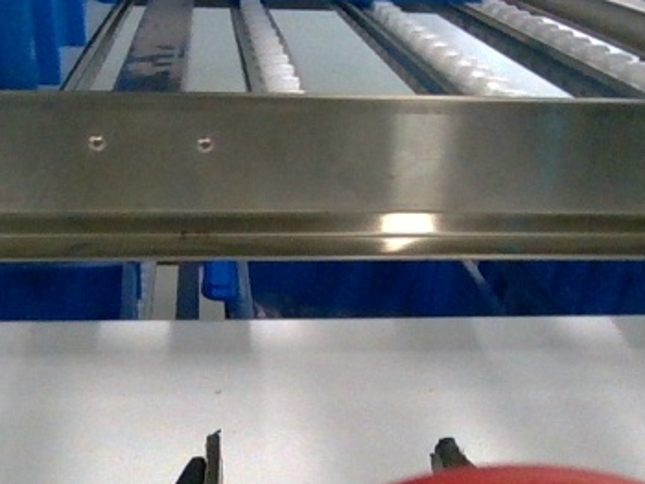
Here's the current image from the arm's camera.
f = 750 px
> Say the depth of pixel x=126, y=459. Reply in plain English.
About 16.4 inches from the camera.
> the camera and pixel x=489, y=21 less than 24 inches apart? Answer yes or no.
No
> Estimate the real-world distance between pixel x=85, y=411 and pixel x=489, y=21. Reply in plain English.
Approximately 23.6 inches.
> Please tell me the depth of pixel x=85, y=411 as seen from the camera. Reply in plain English.
Roughly 16.7 inches.
> What is the distance between the camera and pixel x=548, y=374? Reply in plain English.
Approximately 18.1 inches.
> How far do you reckon pixel x=319, y=462 is from pixel x=281, y=179? Reply in plain English.
Close to 6.7 inches.
> How far off is pixel x=275, y=166 from whoever took this picture? Reply in plain English.
Pixel x=275, y=166 sits about 15.8 inches away.
